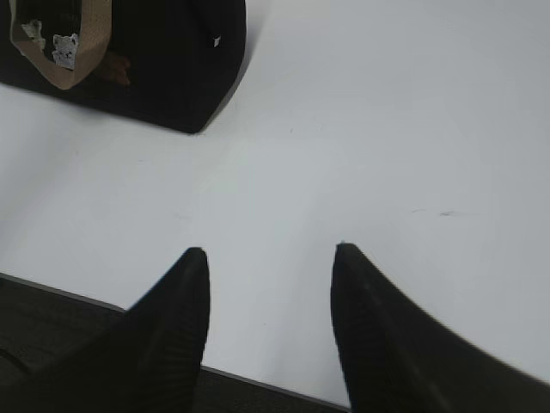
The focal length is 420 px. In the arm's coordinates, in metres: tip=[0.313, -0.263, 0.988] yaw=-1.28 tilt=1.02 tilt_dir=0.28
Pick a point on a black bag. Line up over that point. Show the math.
Black bag: pixel (164, 60)
Where the gripper would land: (265, 398)
Gap right in the image ≈ -0.088 m
Gap up in the image ≈ 0.263 m
Image right, in the arm's axes = (cos(yaw), sin(yaw)) = (cos(-1.28), sin(-1.28)) = (0.287, -0.958)
Image up, in the arm's axes = (-sin(yaw), cos(yaw)) = (0.958, 0.287)
Move = gap right * image right + gap up * image up = -0.088 * (0.287, -0.958) + 0.263 * (0.958, 0.287) = (0.227, 0.160) m
Goal = tip + move = (0.313, -0.263) + (0.227, 0.160) = (0.540, -0.103) m
Distance to move = sqrt(0.227^2 + 0.160^2) = 0.278 m
Lined up before moving (within 0.02 m)? 0.278 >= 0.02, so no
